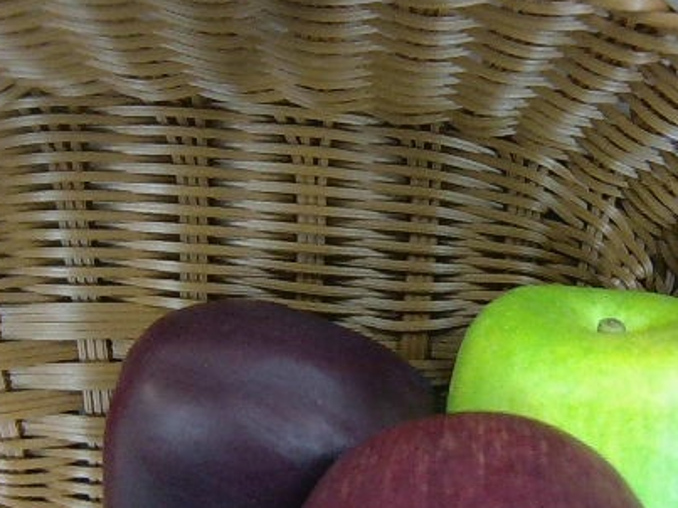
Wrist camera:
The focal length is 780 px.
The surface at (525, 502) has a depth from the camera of 12.7 centimetres.
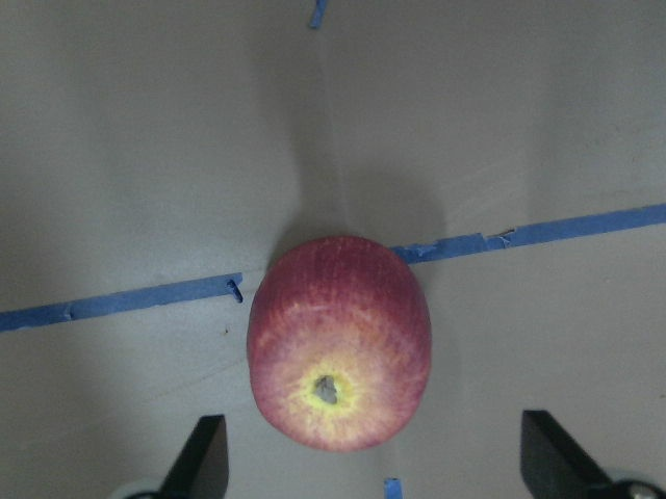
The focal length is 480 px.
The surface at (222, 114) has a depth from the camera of 19.3 centimetres.
